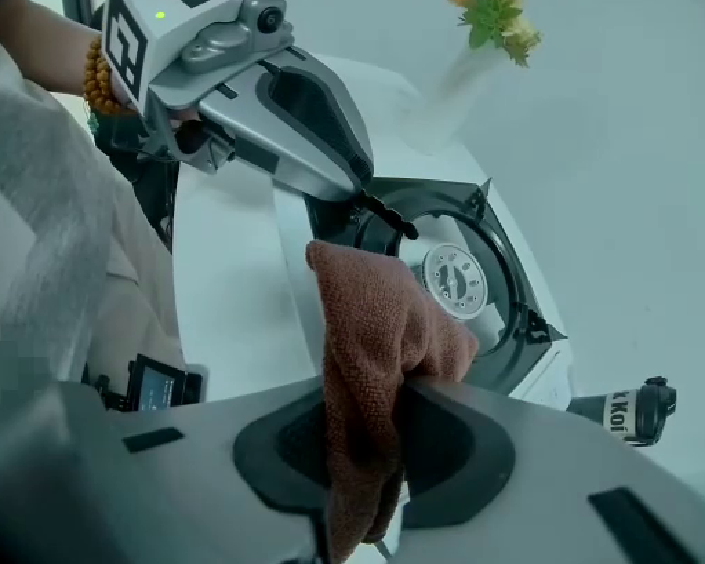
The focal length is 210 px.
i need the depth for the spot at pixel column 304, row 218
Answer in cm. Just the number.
13.8
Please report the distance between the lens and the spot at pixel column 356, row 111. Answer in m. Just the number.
0.122
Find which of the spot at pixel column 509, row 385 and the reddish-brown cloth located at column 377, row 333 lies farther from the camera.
spot at pixel column 509, row 385
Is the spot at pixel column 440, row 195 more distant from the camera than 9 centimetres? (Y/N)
Y
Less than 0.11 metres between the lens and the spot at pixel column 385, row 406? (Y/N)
Y
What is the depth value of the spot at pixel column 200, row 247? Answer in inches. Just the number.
7.5
